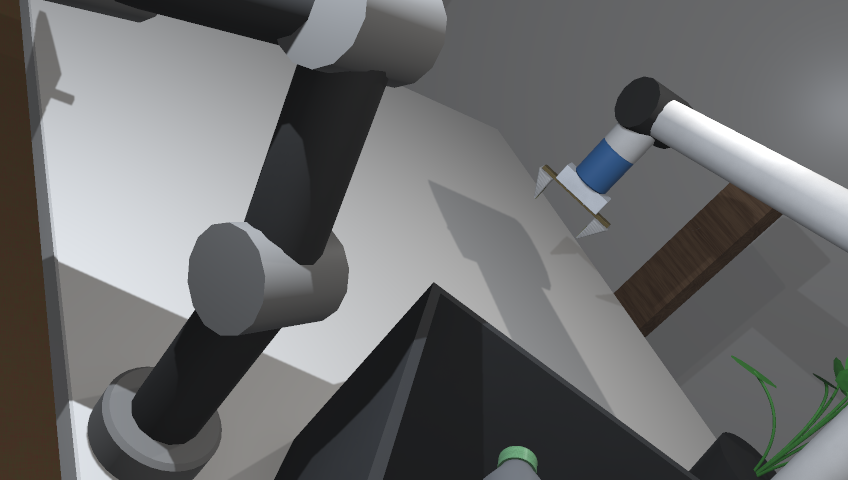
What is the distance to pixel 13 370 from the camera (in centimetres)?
141.8

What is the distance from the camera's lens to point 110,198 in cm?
79.6

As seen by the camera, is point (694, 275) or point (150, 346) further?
point (694, 275)

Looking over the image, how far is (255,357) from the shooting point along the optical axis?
549mm

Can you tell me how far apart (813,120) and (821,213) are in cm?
196.8

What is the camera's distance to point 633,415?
3.870 ft

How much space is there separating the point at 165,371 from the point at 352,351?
32.8cm

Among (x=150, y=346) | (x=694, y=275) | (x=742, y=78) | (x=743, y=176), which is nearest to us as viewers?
(x=150, y=346)

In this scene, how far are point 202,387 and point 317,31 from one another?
0.27 m

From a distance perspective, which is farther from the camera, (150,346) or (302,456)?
(150,346)

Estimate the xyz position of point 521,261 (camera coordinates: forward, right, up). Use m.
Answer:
(1.347, 0.172, -0.038)

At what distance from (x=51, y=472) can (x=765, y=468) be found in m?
1.14

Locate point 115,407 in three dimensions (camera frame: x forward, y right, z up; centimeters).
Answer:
(57.3, -23.1, -12.5)

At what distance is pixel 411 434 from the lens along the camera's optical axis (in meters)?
0.67

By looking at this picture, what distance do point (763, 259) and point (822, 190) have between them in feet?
6.52

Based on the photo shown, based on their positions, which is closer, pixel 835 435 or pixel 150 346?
pixel 150 346

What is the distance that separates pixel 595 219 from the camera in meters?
1.13

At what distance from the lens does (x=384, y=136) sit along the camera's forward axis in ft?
4.51

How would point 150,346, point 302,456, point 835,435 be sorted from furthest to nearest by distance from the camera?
1. point 835,435
2. point 150,346
3. point 302,456

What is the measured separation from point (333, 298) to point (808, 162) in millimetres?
2457

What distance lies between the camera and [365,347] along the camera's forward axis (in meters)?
0.88

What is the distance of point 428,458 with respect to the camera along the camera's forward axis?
0.68 metres

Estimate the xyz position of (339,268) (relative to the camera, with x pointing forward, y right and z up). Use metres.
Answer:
(0.532, -0.059, -0.020)
